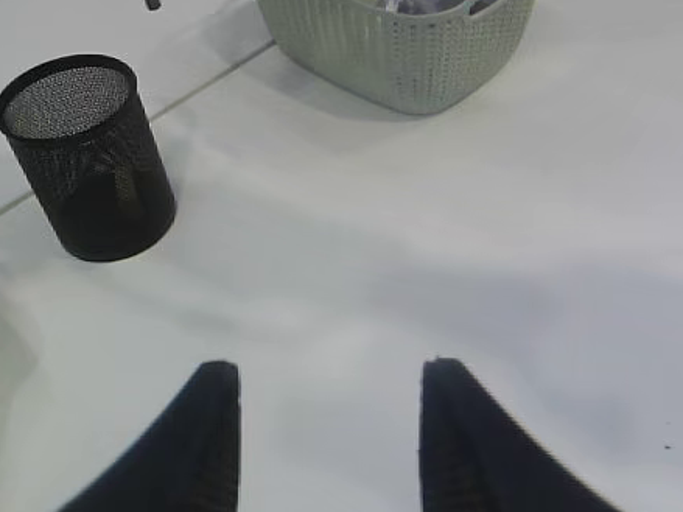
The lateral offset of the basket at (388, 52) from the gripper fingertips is 4.5 cm to the right.
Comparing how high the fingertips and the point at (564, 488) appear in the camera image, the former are higher.
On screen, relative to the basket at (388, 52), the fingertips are lower.
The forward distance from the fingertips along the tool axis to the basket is 42.3 cm.
